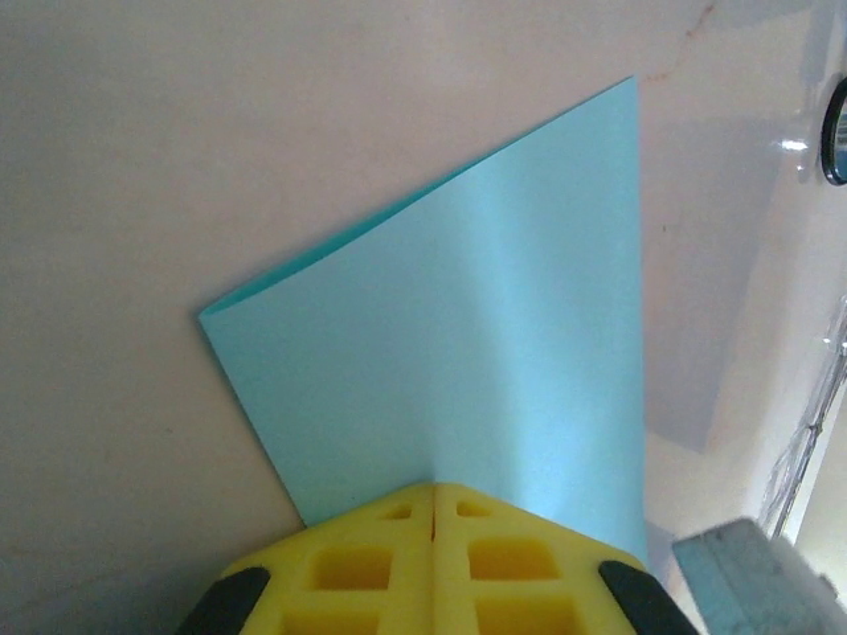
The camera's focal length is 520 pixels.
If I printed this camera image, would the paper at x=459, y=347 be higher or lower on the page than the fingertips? higher
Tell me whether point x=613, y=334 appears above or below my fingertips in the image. above
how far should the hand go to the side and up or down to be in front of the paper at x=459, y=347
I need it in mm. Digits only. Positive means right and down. (4, -29)
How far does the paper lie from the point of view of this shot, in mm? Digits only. 89
